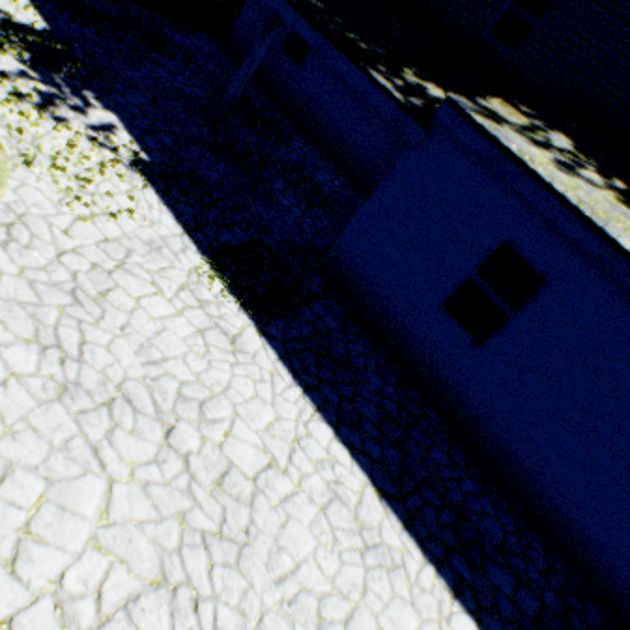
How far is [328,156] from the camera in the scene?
1591 cm

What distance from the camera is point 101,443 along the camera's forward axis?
5202mm

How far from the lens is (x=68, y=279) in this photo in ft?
21.1

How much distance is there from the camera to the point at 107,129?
31.2 ft

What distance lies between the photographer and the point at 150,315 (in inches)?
269

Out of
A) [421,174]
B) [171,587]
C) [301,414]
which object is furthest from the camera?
[421,174]

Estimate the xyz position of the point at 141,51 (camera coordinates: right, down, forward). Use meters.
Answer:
(-3.94, -5.95, 13.19)

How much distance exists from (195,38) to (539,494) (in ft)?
47.8

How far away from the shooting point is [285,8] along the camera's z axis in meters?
10.8

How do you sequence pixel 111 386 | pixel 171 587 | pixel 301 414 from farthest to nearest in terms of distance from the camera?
pixel 301 414
pixel 111 386
pixel 171 587

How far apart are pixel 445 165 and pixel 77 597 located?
7.59m

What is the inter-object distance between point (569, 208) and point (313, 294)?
3858 mm

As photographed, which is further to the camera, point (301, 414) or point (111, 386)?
point (301, 414)

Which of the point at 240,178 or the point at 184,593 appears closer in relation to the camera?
the point at 184,593

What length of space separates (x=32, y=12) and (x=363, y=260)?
8.00 meters

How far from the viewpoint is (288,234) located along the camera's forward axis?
10746 millimetres

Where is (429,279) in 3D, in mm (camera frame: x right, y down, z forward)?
(1785, -571, 9547)

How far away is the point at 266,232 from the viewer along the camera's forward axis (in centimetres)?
1025

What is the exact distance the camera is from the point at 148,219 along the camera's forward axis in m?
8.29

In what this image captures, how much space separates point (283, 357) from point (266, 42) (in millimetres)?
7304

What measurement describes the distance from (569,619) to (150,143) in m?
9.26

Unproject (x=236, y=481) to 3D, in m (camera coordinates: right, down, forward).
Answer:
(-0.78, 1.61, 5.83)

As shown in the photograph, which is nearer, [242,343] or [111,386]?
[111,386]
